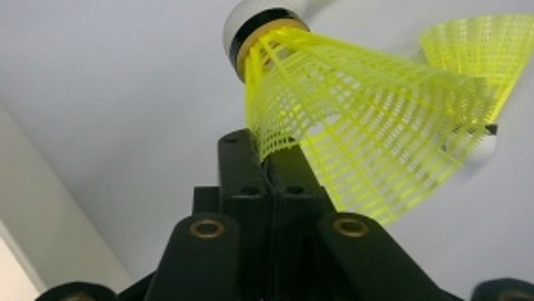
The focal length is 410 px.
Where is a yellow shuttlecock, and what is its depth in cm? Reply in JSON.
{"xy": [482, 46], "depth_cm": 22.0}
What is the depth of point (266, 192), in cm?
9.1
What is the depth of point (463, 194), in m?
0.256
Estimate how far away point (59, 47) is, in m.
0.257
